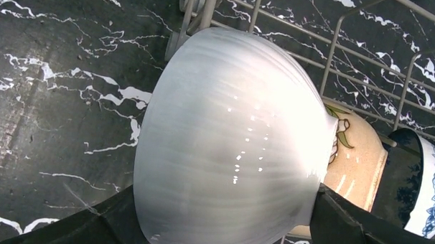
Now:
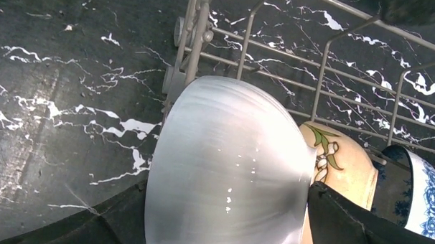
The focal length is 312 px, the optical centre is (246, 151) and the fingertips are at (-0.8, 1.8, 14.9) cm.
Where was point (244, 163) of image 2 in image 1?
[256, 128]
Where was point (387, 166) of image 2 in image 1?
[394, 150]
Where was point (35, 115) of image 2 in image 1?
[27, 76]
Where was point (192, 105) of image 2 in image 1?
[196, 56]
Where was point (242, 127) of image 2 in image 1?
[256, 85]
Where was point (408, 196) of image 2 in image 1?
[411, 182]
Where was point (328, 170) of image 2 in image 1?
[338, 148]
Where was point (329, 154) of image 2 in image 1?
[339, 131]
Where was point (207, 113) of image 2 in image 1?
[213, 66]
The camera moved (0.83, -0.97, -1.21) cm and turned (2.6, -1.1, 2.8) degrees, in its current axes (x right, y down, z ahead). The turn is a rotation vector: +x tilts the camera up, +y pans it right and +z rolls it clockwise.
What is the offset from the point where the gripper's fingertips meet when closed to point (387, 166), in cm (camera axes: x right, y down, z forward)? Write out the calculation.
Match in image 1: (394, 150)
Lens distortion: small
With the camera's turn undone = (394, 150) rotated by (-2.6, 1.1, -2.8) degrees = (402, 157)
Disparity in x = 402 - 387 = 15 px
Pixels from centre = 402 - 246 = 156 px
Depth = (focal length * move right - pixels from centre * move ahead) / disparity = (312 * 0.83 - 156 * (-1.21)) / 15 = (258.96 - (-188.76)) / 15 = 447.72 / 15 = 29.8 cm
Right of the camera ~ 13.7 cm
Down from the camera ~ 1.5 cm
Offset = (right, down, depth) - fingertips = (13.7, 1.5, 29.8) - (-0.8, 1.8, 14.9) = (14.5, -0.3, 14.9) cm
Between the fingers? no
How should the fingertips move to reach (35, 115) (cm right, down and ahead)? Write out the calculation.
Match in image 1: (27, 76)
Lens distortion: small
With the camera's turn undone = (27, 76) rotated by (-2.6, 1.1, -2.8) degrees = (35, 102)
Disparity in y = 102 - 115 = -13 px
Pixels from centre = 102 - 151 = -49 px
Depth = (focal length * move down - pixels from centre * move ahead) / disparity = (312 * (-0.97) - (-49) * (-1.21)) / (-13) = (-302.64 - 59.29) / (-13) = -361.93 / (-13) = 27.8 cm
Right of the camera ~ -19.0 cm
Down from the camera ~ -3.2 cm
Offset = (right, down, depth) - fingertips = (-19.0, -3.2, 27.8) - (-0.8, 1.8, 14.9) = (-18.2, -5.0, 12.9) cm
Between the fingers? no
